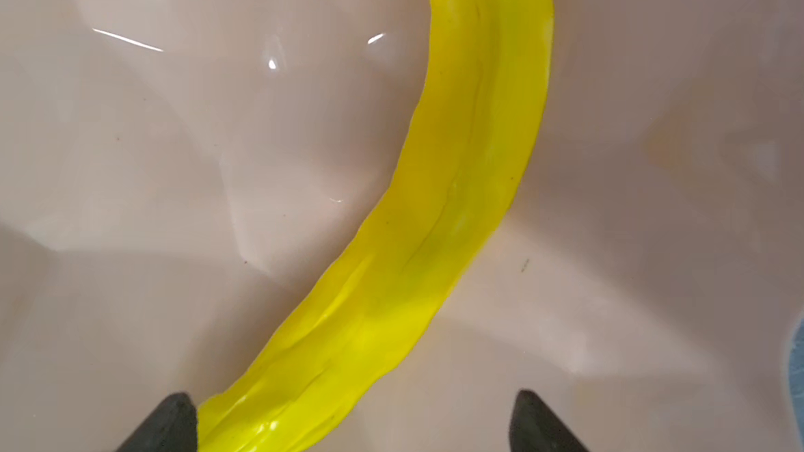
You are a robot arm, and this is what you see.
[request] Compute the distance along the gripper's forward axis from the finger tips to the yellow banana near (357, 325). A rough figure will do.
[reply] 5 centimeters
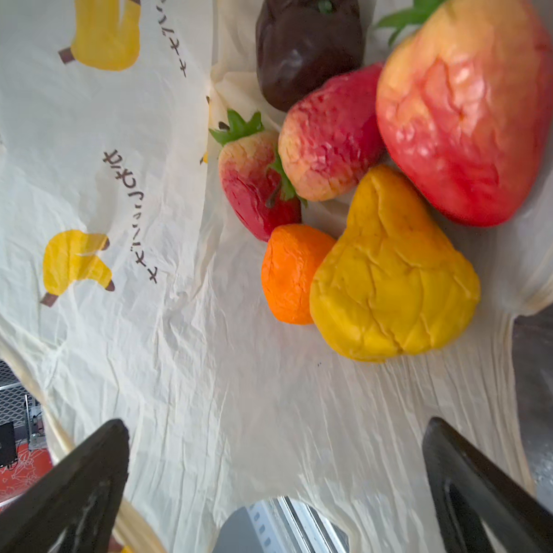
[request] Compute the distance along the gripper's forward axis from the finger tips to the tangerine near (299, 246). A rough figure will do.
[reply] 10 centimeters
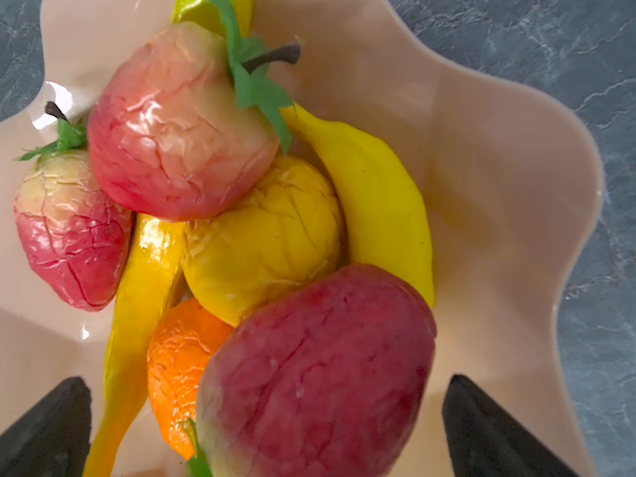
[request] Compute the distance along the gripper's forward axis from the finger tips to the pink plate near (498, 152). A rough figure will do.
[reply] 4 centimeters
